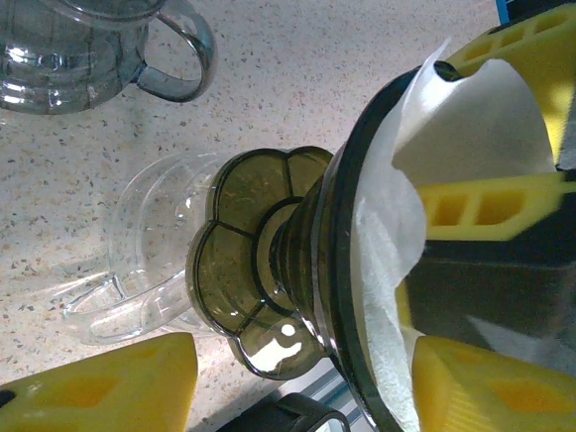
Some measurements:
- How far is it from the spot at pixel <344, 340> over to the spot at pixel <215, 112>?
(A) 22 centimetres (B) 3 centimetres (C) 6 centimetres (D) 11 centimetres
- (A)
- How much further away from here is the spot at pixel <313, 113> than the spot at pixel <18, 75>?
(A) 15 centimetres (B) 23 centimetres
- (A)
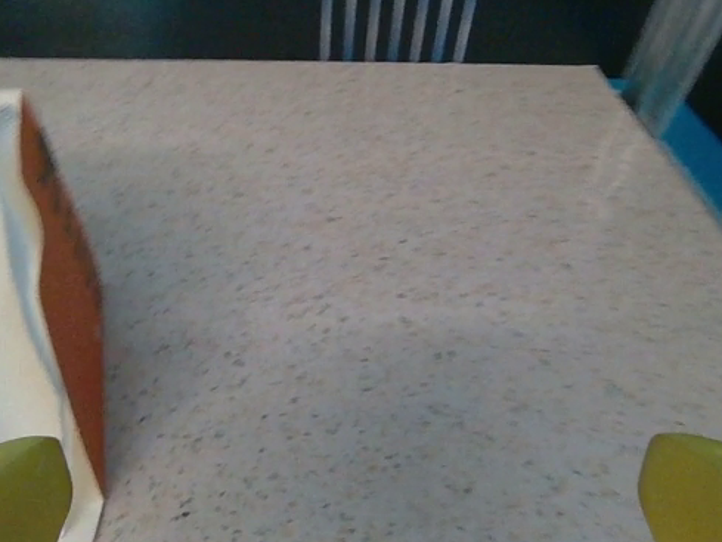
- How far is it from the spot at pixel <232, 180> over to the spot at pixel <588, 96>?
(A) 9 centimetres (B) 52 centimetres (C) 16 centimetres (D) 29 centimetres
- (D)
